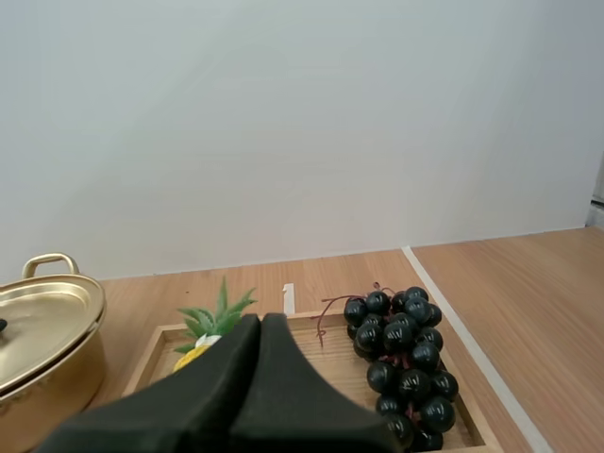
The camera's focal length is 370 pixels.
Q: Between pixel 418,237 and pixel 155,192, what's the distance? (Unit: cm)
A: 35.3
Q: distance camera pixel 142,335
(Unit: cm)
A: 39.0
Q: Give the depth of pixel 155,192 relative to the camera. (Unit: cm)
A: 45.9
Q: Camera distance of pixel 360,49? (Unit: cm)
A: 40.4
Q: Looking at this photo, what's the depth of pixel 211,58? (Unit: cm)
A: 39.9
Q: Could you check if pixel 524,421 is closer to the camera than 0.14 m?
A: No.
